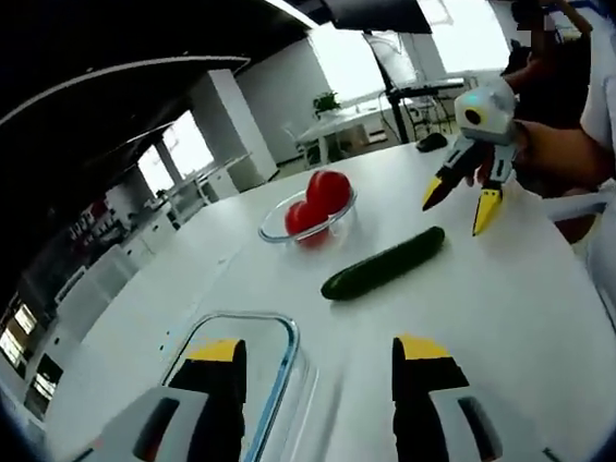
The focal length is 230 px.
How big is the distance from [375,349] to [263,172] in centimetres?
401.5

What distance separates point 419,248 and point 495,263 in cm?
9.5

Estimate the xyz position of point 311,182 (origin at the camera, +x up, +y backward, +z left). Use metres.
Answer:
(0.069, -0.325, -0.004)

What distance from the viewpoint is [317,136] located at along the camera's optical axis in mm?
2023

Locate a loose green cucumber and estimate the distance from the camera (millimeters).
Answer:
(385, 263), 243 millimeters

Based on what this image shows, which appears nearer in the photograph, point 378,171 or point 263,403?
point 263,403

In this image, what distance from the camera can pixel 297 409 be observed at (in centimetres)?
16.2

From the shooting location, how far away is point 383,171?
1.724 ft

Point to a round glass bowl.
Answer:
(266, 222)

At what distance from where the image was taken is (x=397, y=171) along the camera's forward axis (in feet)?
1.61

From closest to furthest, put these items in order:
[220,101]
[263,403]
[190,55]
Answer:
[263,403], [190,55], [220,101]

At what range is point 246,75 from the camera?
12.922 feet

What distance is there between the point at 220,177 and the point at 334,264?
285.1cm

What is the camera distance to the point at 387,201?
402 millimetres

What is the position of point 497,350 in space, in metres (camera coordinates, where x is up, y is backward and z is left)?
(-0.101, -0.123, -0.156)

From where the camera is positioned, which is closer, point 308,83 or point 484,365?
point 484,365

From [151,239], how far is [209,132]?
2.69 metres

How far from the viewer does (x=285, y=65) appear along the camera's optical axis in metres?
3.66

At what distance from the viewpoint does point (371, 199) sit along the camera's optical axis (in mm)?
432

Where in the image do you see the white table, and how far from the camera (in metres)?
(507,312), 0.142 metres
